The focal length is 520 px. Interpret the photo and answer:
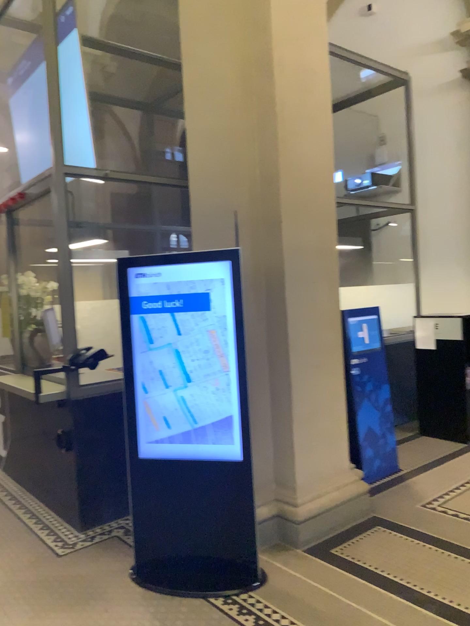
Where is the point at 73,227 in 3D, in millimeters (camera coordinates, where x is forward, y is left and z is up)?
(3682, 1131, 555)

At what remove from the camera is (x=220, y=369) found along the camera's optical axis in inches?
114

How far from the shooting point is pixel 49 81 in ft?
11.7

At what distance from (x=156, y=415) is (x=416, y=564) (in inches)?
65.5

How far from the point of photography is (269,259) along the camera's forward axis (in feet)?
10.8

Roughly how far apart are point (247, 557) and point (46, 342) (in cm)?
194

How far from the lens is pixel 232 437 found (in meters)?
2.88

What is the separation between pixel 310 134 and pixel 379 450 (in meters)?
2.51

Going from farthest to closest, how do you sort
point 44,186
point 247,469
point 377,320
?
point 377,320 > point 44,186 > point 247,469

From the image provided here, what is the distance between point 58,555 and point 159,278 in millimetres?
1845

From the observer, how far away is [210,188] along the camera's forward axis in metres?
3.46

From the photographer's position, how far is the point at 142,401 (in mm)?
3008

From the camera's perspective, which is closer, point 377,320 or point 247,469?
point 247,469

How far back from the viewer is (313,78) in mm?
3303

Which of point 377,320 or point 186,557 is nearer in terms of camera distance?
point 186,557

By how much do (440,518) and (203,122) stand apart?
3.05 m

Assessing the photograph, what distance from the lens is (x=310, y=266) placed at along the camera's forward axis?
11.4 feet

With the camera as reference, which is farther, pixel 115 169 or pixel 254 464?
pixel 115 169

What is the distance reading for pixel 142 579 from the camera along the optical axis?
2855mm

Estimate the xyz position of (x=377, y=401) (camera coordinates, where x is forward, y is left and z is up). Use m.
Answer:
(4.22, -1.15, -0.77)

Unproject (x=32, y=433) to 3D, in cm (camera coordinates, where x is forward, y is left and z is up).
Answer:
(373, 144, -90)

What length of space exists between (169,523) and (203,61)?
2856mm

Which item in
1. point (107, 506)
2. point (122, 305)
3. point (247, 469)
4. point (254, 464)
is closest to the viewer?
point (247, 469)
